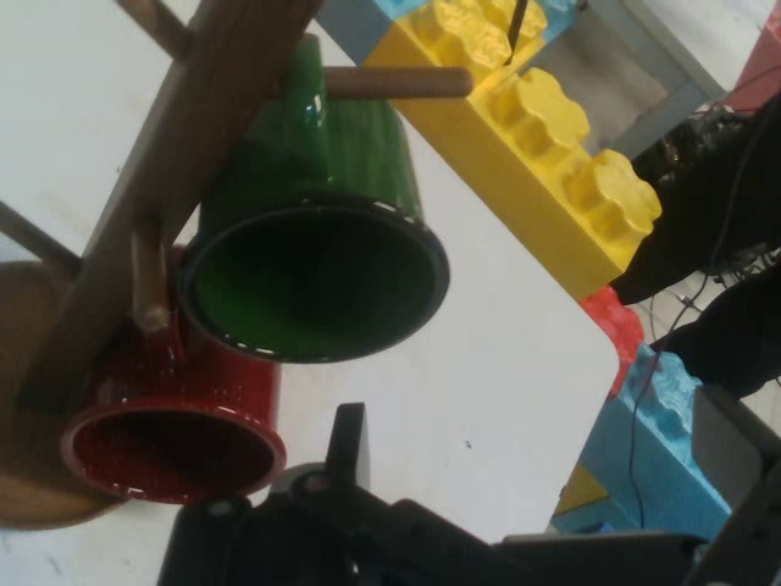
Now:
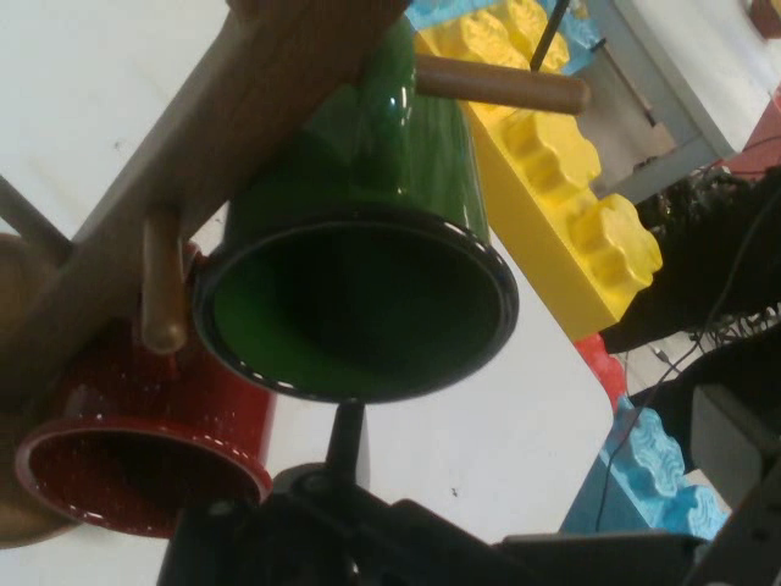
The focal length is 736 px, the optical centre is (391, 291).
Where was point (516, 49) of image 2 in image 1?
[492, 23]
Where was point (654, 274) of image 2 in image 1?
[654, 221]
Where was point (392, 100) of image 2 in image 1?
[308, 107]
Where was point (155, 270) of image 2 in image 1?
[141, 268]
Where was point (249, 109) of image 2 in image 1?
[197, 130]
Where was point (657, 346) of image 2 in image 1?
[677, 290]
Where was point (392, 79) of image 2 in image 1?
[306, 91]
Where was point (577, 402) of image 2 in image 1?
[580, 351]
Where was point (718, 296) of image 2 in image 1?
[720, 235]
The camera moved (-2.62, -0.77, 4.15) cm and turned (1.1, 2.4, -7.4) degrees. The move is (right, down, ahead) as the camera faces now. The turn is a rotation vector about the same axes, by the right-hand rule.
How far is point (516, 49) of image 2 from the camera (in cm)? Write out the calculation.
Match in image 1: (492, 23)
Lens distortion: small
Corrected for the turn = (492, 23) rotated by (-1.1, -2.4, 7.4) degrees = (493, 53)
Disparity in x = 493 - 516 = -23 px
Pixels from centre = 493 - 391 = 102 px
Depth = (focal length · move right - pixels from centre · move ahead) / disparity = (736 · (-2.62) - 102 · 4.15) / (-23) = (-1928.32 - 423.3) / (-23) = -2351.62 / (-23) = 102.2 cm
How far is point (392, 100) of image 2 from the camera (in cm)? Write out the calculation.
Match in image 1: (308, 107)
Lens distortion: small
Corrected for the turn = (308, 107) rotated by (-1.1, -2.4, 7.4) degrees = (301, 110)
Disparity in x = 301 - 392 = -91 px
Pixels from centre = 301 - 391 = -90 px
Depth = (focal length · move right - pixels from centre · move ahead) / disparity = (736 · (-2.62) - (-90) · 4.15) / (-91) = (-1928.32 - (-373.5)) / (-91) = -1554.82 / (-91) = 17.1 cm
